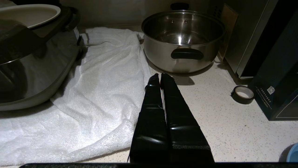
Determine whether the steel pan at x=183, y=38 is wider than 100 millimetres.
yes
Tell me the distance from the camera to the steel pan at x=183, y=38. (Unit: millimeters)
557 millimetres
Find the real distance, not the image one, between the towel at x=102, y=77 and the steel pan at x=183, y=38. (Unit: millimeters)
319 millimetres
